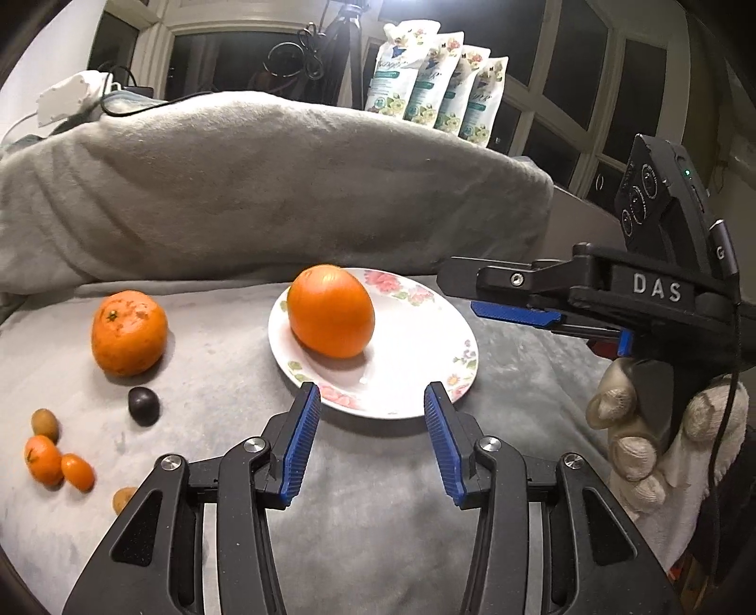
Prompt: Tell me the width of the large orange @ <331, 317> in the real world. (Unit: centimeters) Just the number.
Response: 6.6

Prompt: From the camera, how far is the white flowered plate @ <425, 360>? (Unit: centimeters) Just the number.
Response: 25.6

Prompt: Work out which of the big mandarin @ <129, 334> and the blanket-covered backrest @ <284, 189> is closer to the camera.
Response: big mandarin

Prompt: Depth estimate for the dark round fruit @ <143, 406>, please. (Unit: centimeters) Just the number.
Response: 14.7

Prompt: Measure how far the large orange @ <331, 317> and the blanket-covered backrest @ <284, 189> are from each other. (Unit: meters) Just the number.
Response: 0.138

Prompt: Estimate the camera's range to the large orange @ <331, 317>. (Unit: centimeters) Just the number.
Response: 20.3

